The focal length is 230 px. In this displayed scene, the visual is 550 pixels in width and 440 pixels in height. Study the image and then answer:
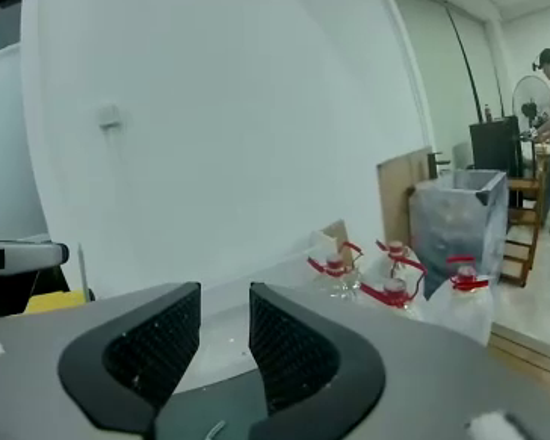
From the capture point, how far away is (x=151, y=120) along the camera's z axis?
773mm

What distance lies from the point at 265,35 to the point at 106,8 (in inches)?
30.74

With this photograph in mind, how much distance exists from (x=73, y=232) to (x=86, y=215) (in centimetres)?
9.7

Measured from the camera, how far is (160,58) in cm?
72.5

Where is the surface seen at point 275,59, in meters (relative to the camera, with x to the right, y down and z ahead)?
(0.034, -0.767, 0.946)

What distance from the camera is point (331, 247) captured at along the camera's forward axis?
1.00 m

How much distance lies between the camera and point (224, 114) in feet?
2.94

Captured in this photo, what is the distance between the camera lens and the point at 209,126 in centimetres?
88.1

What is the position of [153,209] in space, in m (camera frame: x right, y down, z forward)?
(-0.496, -0.031, 0.853)

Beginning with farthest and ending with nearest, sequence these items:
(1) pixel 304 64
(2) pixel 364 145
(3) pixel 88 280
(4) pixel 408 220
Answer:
(4) pixel 408 220 → (2) pixel 364 145 → (1) pixel 304 64 → (3) pixel 88 280

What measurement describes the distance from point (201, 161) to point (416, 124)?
1.50 metres

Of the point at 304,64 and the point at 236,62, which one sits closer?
the point at 236,62

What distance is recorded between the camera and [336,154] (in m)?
1.19

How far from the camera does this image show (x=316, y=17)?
997 mm

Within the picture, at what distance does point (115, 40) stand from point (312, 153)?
1.07 metres

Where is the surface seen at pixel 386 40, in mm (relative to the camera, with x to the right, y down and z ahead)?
(836, -1171, 1249)

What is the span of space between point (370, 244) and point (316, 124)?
31.28 inches

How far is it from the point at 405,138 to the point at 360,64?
0.58 metres

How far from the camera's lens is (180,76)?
78.0 centimetres

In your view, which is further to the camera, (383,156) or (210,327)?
(383,156)

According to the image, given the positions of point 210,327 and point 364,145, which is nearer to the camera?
point 210,327

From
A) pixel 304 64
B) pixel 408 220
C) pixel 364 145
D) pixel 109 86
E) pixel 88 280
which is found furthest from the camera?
pixel 408 220

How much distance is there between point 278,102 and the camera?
99.5 cm
